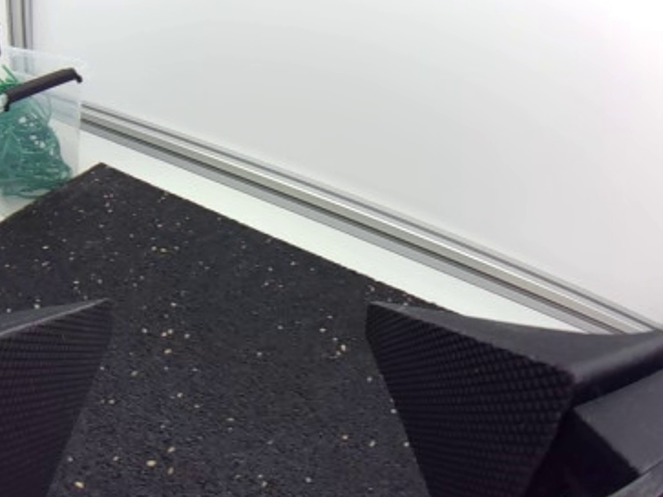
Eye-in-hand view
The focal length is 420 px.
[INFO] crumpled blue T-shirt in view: no
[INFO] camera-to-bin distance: 36.5 centimeters
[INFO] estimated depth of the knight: no knight in view
